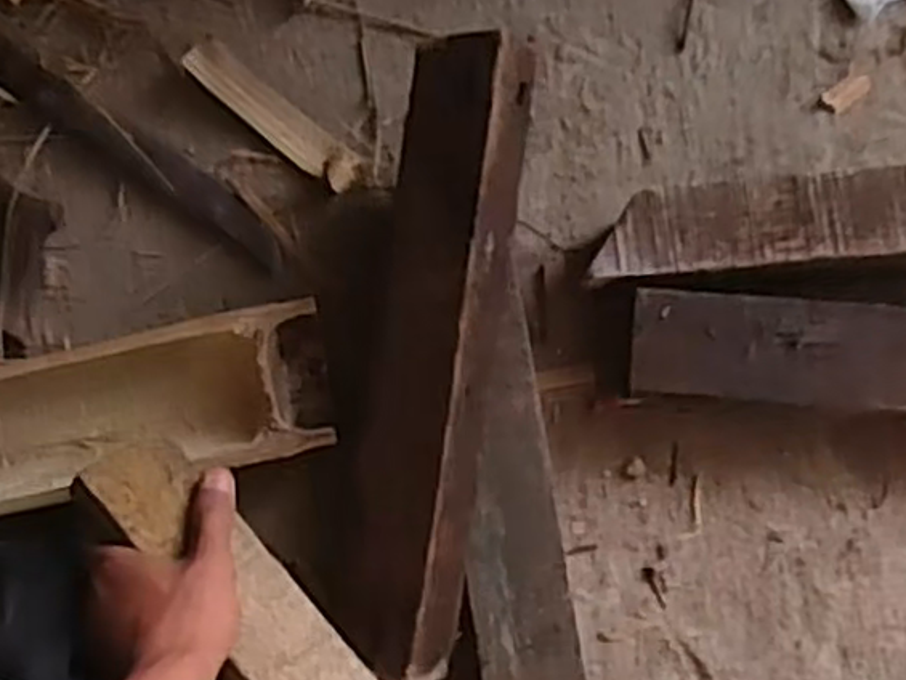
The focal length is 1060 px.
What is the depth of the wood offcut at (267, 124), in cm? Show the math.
Endpoints: (189, 49), (357, 185)
Real span ~ 14.6 cm
Apparent span = sqrt((357 - 189)**2 + (185 - 49)**2) = 216 px
Depth = focal length * real span / apparent span = 1060 * 14.6 / 216 = 71.6 cm
